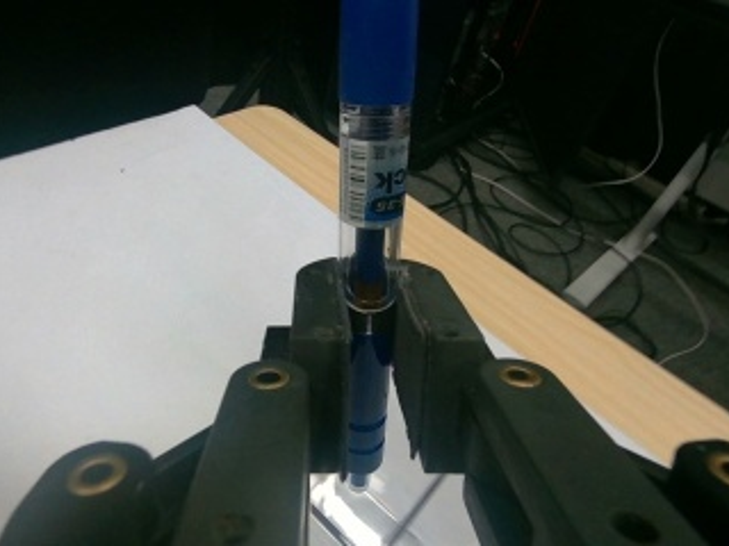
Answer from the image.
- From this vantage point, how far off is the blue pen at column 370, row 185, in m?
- Depth: 0.085 meters.
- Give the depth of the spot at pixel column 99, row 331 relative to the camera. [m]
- It's about 0.267 meters away.
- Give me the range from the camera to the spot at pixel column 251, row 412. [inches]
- Its depth is about 2.4 inches.
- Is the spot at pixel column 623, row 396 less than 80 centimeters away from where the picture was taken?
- yes
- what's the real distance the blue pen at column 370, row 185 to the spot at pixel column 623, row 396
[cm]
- Estimated: 31.4 centimeters.
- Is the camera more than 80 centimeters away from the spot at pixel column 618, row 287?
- yes
